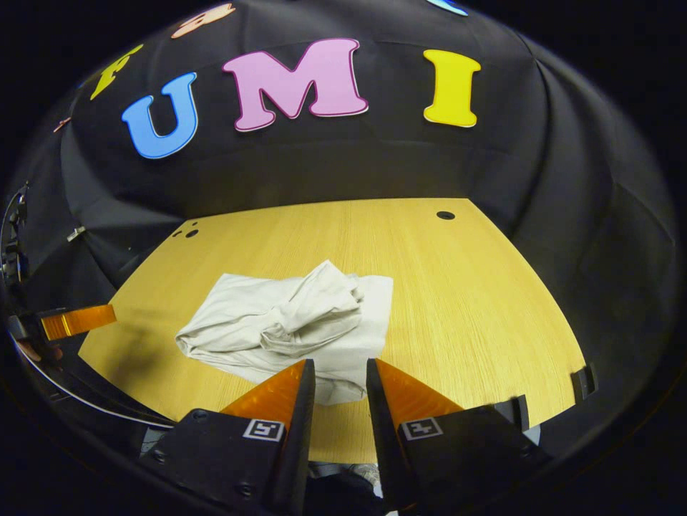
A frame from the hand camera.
How far does the camera sit from point 318,147? Answer: It's about 57.5 cm away.
Check whether the distance from the camera to point 257,97 is below 25 cm. Answer: No.
Not the pixel distance, the real one: how far is point 174,175 from point 347,265? Answer: About 66.6 cm.
Order point 207,363 and point 174,175 by distance to the camera: which is closest? Answer: That's point 207,363.
Using depth, how far is point 240,132 from point 207,363? Answer: Straight line: 62.1 cm.
Let me know the depth of point 499,138. Answer: About 49.9 cm.
What's the spatial distance between point 257,97 and point 318,147? Answer: Roughly 24.3 cm.
